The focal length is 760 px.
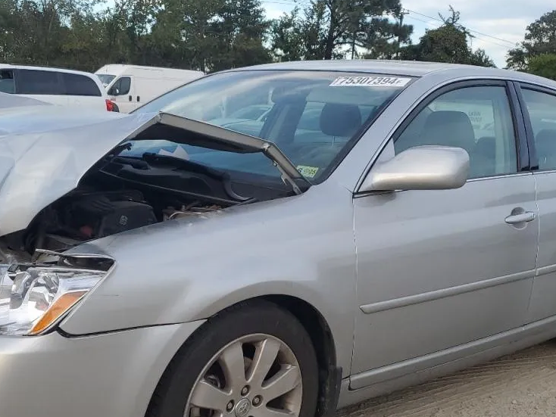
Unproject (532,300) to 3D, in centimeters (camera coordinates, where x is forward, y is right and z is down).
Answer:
(372, 125, 45)

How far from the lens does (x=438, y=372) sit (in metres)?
3.38

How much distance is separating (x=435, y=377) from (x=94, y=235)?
1709mm

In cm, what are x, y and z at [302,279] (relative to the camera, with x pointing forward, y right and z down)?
(264, 9, 25)

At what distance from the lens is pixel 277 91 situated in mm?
3627

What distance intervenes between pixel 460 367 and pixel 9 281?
84.6 inches

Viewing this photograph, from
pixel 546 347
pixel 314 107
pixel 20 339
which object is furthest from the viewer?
pixel 546 347

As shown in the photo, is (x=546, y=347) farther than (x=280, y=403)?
Yes

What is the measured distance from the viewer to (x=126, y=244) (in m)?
2.34

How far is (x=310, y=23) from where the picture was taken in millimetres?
50829

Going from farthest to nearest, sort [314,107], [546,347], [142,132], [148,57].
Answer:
[148,57]
[546,347]
[314,107]
[142,132]

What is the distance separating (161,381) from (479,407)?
1.98 m

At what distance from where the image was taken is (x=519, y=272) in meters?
3.56

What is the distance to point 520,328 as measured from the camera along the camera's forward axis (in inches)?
147

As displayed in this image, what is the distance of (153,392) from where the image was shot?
7.59ft

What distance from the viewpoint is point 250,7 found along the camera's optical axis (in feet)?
149

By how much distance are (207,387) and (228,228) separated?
0.53 metres

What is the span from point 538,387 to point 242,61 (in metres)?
40.7

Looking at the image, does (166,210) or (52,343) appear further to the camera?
(166,210)

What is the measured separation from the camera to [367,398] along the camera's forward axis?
10.1 ft

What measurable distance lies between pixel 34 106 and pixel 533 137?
2.40m

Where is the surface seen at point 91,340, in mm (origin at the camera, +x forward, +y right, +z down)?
(2157, -542, 385)

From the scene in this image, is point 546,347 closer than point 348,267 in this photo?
No
